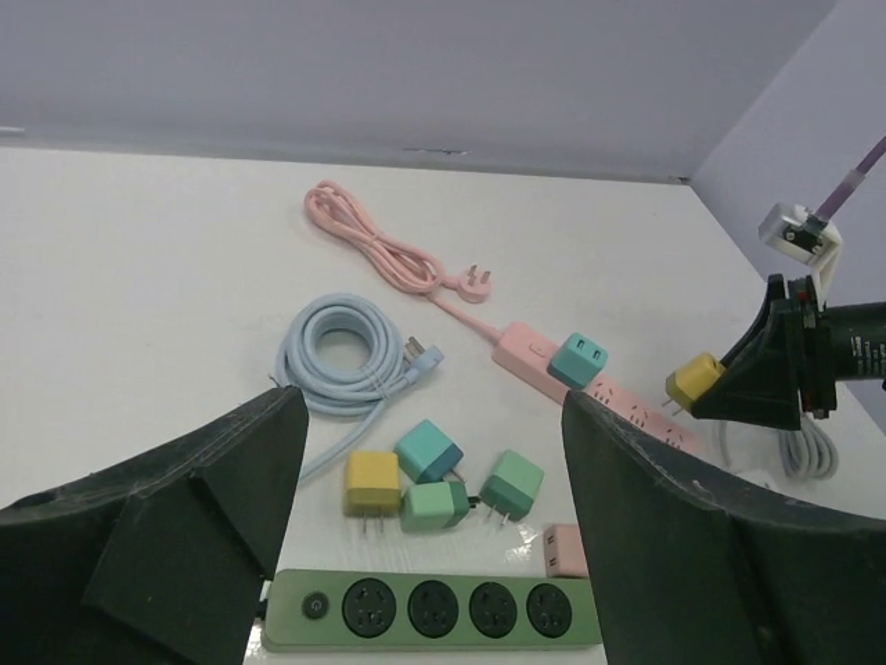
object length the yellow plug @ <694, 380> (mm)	48
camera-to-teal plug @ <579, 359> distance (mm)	503
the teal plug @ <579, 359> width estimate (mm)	41
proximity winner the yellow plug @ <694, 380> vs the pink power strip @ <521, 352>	yellow plug
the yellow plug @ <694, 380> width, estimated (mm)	29
